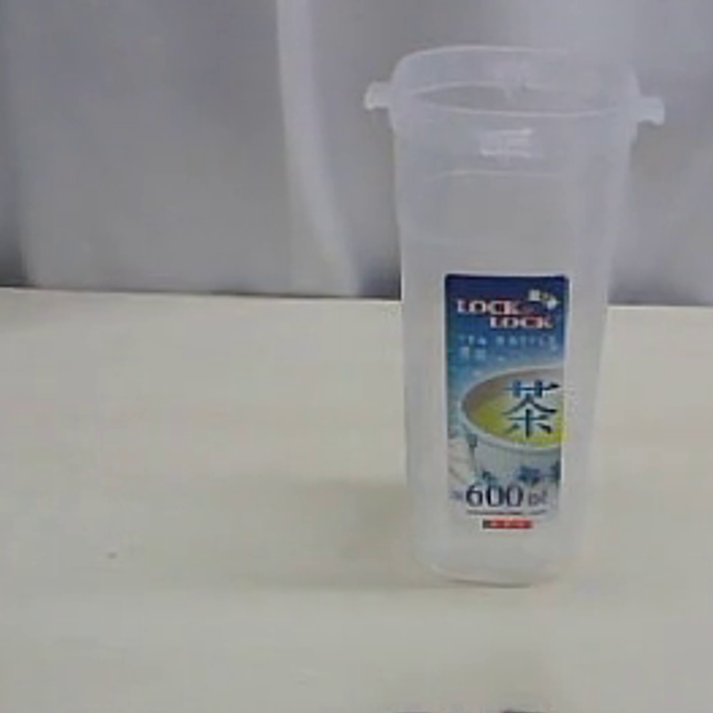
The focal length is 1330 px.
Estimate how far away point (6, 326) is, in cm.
63.8
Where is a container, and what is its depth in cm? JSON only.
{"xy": [511, 136], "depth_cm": 38.0}
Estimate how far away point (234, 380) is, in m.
0.600
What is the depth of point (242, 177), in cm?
64.1
